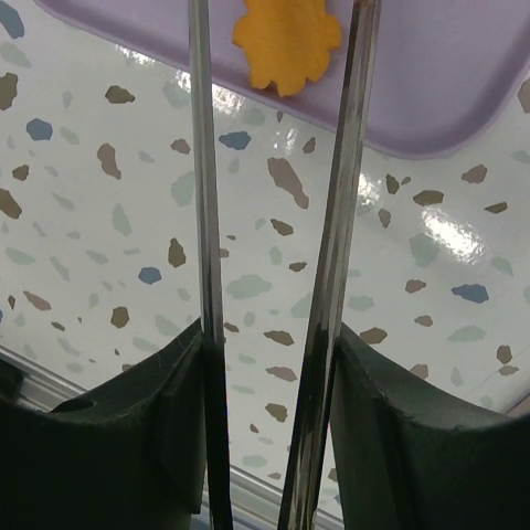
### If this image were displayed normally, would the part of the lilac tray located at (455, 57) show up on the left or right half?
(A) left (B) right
(B)

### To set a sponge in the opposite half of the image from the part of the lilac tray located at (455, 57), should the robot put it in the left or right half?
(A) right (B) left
(B)

